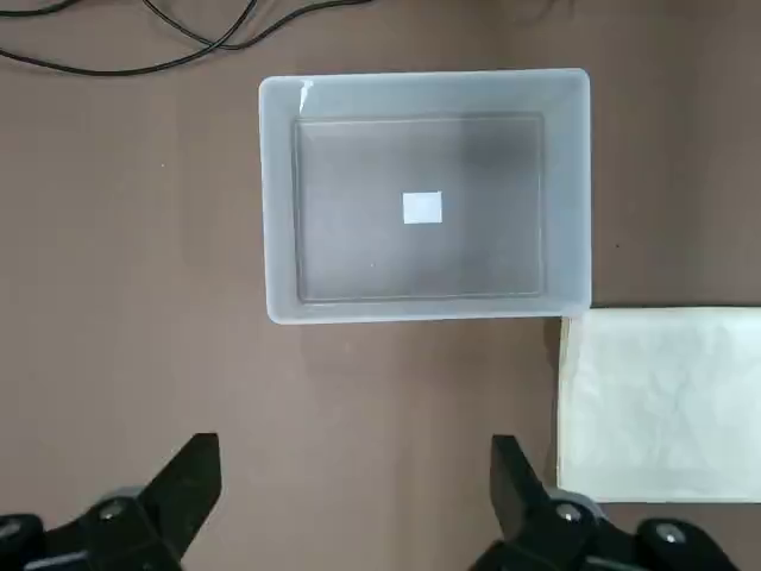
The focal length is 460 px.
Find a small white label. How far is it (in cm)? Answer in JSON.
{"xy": [421, 207], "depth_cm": 55.4}
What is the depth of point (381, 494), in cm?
57.1
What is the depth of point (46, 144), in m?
0.548
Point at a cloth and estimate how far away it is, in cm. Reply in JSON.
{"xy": [659, 407], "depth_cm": 55.7}
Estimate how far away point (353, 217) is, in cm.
55.5
